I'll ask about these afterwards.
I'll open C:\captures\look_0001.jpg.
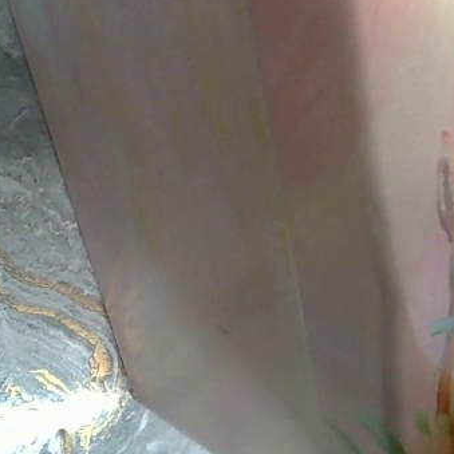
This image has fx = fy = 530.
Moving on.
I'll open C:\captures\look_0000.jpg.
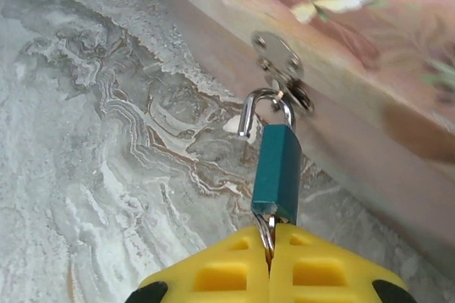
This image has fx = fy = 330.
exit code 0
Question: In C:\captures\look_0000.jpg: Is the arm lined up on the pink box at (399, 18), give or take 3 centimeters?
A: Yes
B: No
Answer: B: No

